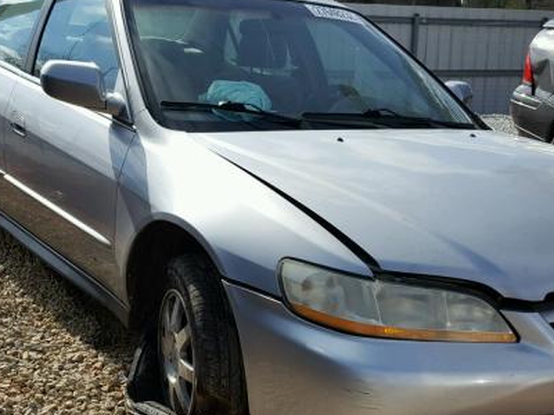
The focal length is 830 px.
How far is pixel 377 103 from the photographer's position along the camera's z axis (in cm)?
352

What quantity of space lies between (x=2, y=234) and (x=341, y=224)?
3372 millimetres

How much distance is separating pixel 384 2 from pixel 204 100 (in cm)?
2995

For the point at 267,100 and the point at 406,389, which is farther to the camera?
the point at 267,100

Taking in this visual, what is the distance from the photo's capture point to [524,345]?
7.16 feet

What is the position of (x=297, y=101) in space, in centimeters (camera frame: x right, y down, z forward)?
(8, -42, 336)

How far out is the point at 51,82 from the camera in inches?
125

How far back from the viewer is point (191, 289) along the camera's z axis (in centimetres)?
261

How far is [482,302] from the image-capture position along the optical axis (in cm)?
221

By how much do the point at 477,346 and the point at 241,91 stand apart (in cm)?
154

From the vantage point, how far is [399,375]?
2.10 metres

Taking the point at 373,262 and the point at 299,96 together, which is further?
the point at 299,96

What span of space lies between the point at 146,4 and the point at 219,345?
5.40 ft

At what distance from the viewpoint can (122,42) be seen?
131 inches

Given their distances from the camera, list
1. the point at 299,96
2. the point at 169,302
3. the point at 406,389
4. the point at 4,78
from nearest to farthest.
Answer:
the point at 406,389 → the point at 169,302 → the point at 299,96 → the point at 4,78

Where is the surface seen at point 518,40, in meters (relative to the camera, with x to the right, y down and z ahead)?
(5.49, -3.78, 18.89)

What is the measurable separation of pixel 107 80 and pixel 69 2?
0.81 m

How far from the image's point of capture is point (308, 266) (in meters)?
2.27

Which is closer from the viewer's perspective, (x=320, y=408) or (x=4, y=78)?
(x=320, y=408)

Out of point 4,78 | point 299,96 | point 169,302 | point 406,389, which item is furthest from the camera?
point 4,78

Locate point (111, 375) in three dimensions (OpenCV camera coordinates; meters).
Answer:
(-0.67, 0.69, 3.40)

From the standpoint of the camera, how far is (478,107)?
18492 millimetres

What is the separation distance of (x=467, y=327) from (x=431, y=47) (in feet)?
53.8
